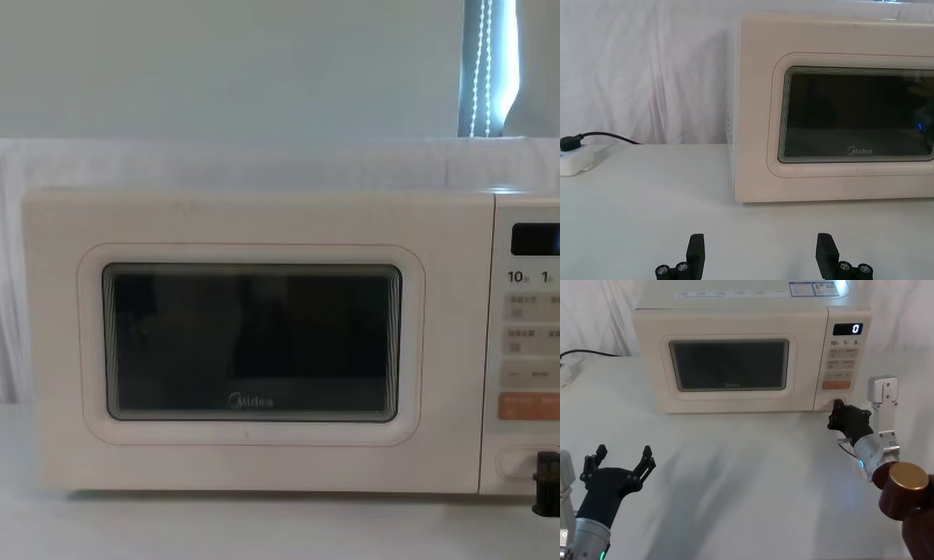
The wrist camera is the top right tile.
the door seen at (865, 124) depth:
38.4 centimeters
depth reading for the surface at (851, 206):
42.0 centimeters
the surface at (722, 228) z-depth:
36.6 centimeters
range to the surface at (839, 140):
38.8 centimeters
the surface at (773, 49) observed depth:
32.4 centimeters
